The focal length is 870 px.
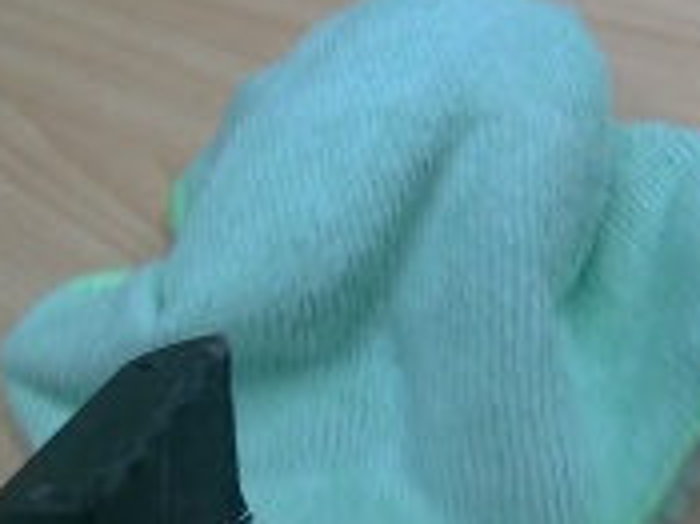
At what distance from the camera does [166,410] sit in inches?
3.20

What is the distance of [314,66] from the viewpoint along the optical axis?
19.0 centimetres

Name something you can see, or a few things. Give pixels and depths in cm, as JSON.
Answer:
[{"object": "cloth", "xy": [470, 342], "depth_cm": 14.7}]

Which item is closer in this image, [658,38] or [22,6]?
[658,38]

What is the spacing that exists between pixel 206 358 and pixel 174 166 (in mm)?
155

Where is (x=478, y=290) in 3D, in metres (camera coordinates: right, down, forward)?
(0.022, 0.005, 0.149)

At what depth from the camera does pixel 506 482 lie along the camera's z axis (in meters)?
0.14

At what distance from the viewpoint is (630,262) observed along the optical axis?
0.16 metres

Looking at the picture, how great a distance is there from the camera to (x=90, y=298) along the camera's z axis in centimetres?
17.9

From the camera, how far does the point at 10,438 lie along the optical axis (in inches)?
7.39

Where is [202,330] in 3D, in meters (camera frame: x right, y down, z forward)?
(-0.026, 0.013, 0.161)

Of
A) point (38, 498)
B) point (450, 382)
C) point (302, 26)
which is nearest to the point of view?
point (38, 498)

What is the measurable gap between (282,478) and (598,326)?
2.51 inches

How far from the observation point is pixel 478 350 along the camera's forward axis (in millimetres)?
146

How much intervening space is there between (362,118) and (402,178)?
0.02 m

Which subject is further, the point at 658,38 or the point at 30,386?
the point at 658,38

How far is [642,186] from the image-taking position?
0.17 metres

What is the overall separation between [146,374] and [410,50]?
11.1 cm
